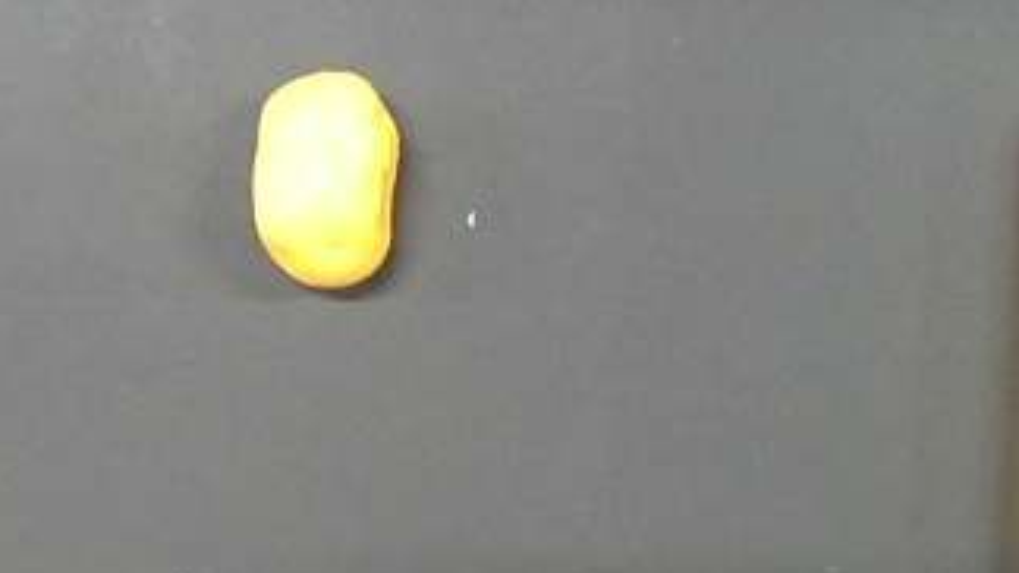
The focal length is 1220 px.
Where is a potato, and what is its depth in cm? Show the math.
Pixel: (328, 181)
Endpoints: (315, 287), (334, 71)
Size in the image = sqrt((334 - 315)^2 + (287 - 71)^2) = 217 px
True size: about 9.3 cm
Distance from the camera = focal length * true size / size in the image = 1220 * 9.3 / 217 = 52.3 cm
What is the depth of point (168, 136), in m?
0.567
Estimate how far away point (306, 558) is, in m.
0.579
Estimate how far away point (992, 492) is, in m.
0.561
